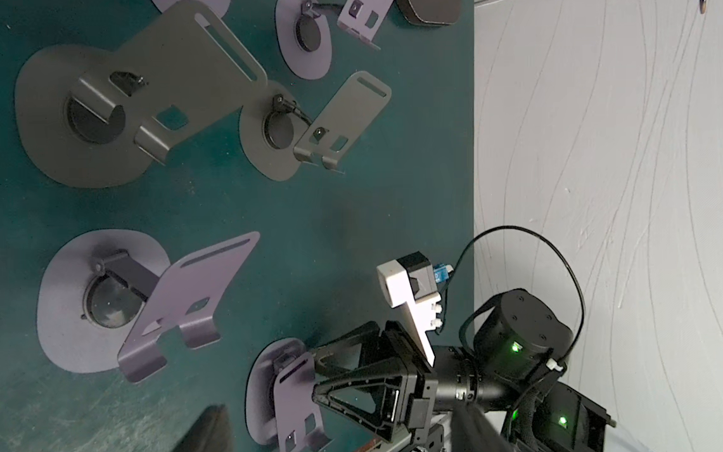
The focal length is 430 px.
Operator: Give me the depth of pixel <419, 297>. Measure in centimetres.
Robot: 37.7 cm
Operator: Determine the distance from pixel <170, 257> to pixel <198, 144>. Measure in centimetres.
Robot: 8.2 cm
Operator: camera to pixel <115, 224> distance pls
Measure in centimetres.
Robot: 26.9 cm
Operator: what's the real distance pixel <415, 189> to pixel <112, 159>
Measure in centimetres.
Robot: 41.8 cm
Operator: Check if pixel <198, 144> is closer to camera than pixel <112, 159>.
Robot: no
Operator: Does pixel <708, 212> or pixel <170, 257> sit farther from the camera?
Robot: pixel <708, 212>
Operator: How far is pixel <415, 189> from where the picture was taken in centimetres?
Robot: 61.0 cm
